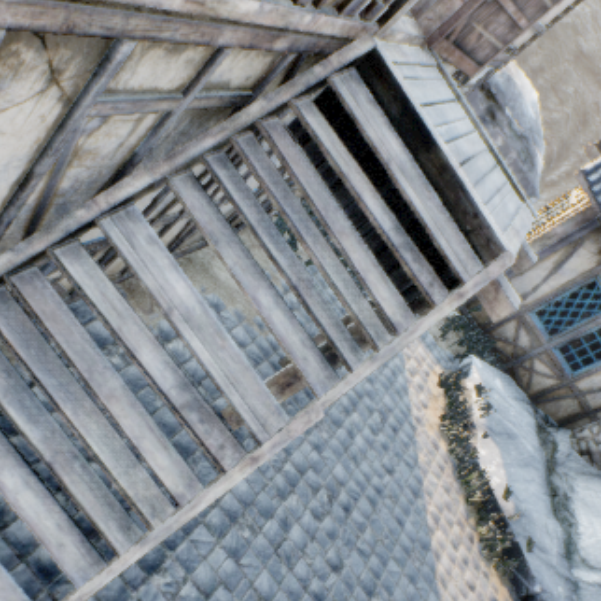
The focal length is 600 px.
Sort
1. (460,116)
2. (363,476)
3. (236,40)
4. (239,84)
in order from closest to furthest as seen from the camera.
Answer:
(236,40) → (239,84) → (460,116) → (363,476)

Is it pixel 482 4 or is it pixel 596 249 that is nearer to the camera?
pixel 482 4

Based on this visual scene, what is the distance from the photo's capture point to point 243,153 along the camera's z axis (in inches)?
153

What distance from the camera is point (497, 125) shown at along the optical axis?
13.4 meters

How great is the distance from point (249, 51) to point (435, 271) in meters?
2.06

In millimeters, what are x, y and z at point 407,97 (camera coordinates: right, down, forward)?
(692, -1281, 4379)

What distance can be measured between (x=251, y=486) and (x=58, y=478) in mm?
2886

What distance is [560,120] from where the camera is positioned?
143 ft

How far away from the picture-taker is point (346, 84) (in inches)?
168

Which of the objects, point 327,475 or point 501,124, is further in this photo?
point 501,124

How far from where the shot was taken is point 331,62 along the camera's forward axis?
422cm

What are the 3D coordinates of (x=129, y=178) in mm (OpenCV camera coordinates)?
(-987, -663, 3564)

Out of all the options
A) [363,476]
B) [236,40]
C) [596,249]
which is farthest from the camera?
[596,249]

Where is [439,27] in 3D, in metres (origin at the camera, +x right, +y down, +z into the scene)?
(1.16, -2.25, 5.79)

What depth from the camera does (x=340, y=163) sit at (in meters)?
4.13

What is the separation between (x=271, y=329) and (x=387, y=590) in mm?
4229

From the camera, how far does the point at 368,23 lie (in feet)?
14.6

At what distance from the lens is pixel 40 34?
2161 mm

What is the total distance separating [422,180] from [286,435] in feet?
6.62

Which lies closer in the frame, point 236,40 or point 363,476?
point 236,40

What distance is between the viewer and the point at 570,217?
1156 centimetres

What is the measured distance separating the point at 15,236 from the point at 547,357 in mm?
11139

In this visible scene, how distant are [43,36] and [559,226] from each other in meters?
11.0
